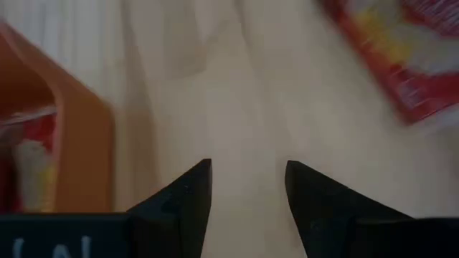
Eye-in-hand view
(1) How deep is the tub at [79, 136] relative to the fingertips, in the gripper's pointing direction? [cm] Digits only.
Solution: 7.2
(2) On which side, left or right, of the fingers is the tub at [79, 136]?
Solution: left
